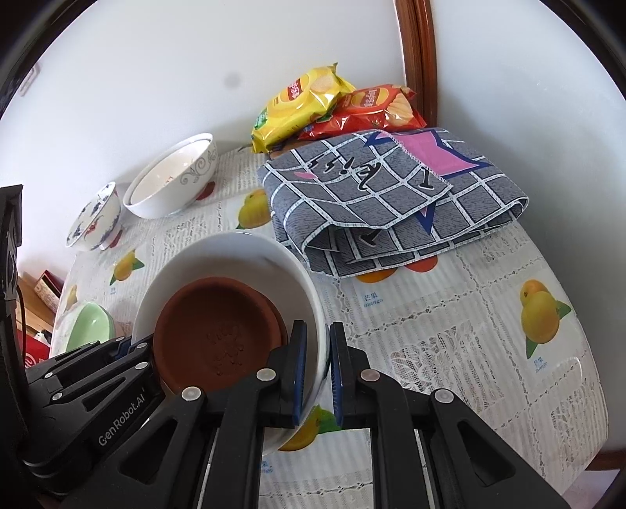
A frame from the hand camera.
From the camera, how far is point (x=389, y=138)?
About 25.0 cm.
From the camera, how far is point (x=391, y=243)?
About 20.5 cm.
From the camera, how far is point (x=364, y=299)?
About 20.5 cm.
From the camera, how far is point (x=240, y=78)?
About 34.0 cm.
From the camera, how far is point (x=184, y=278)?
About 13.6 cm.
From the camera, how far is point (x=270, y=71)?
About 34.4 cm.
